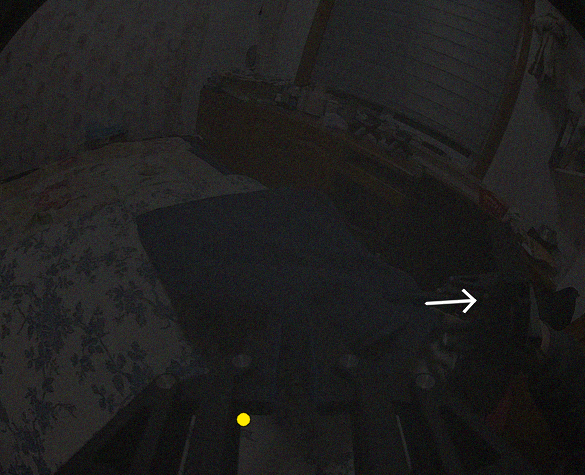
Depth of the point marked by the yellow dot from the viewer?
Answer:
15.5 centimeters
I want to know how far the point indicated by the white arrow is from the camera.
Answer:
23.0 centimeters
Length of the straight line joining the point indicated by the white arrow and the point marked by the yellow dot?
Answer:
27.5 centimeters
